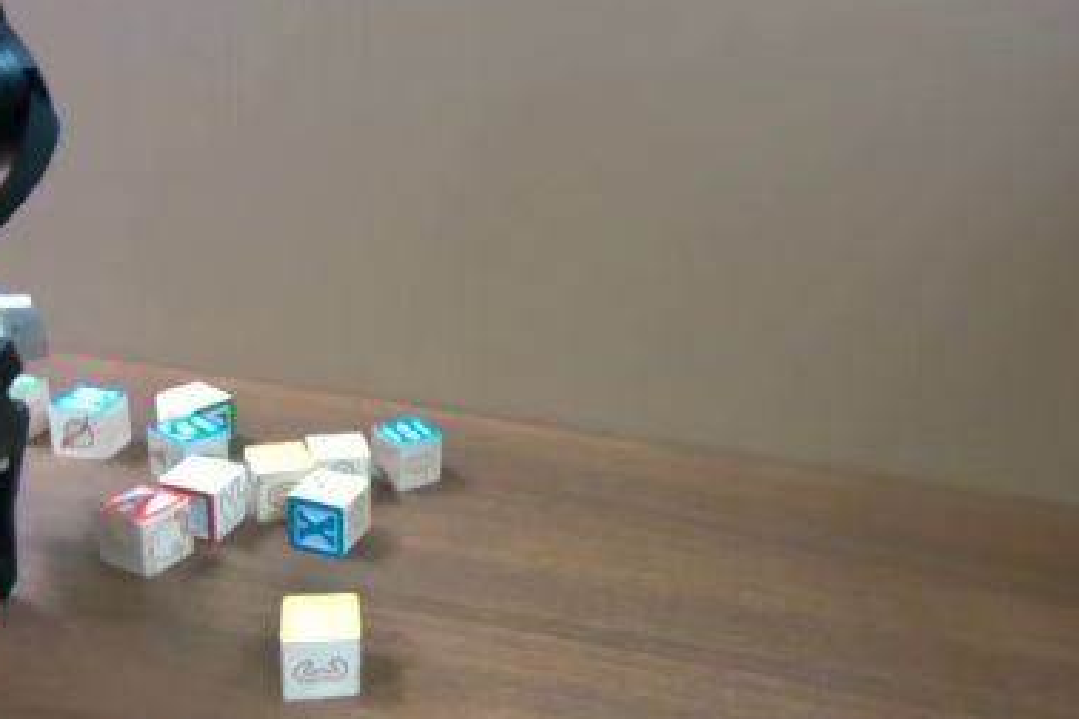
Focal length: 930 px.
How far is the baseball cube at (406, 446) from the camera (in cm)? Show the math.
Real size ≈ 4.1 cm
Opposite edges: (406, 417), (406, 489)
Size in the image = 489 − 417 = 72 px
Distance = focal length × real size / size in the image = 930 × 4.1 / 72 = 53.0 cm
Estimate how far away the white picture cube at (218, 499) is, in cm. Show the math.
Real size ≈ 4.3 cm
Opposite edges: (188, 456), (236, 524)
Size in the image = √((236 − 188)² + (524 − 456)²) = 83 px
Distance = focal length × real size / size in the image = 930 × 4.3 / 83 = 48.2 cm
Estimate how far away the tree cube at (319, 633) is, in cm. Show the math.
Real size ≈ 3.9 cm
Opposite edges: (319, 597), (319, 697)
Size in the image = 697 − 597 = 100 px
Distance = focal length × real size / size in the image = 930 × 3.9 / 100 = 36.3 cm
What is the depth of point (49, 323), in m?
0.64
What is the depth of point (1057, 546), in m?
0.58
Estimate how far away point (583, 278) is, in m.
0.60
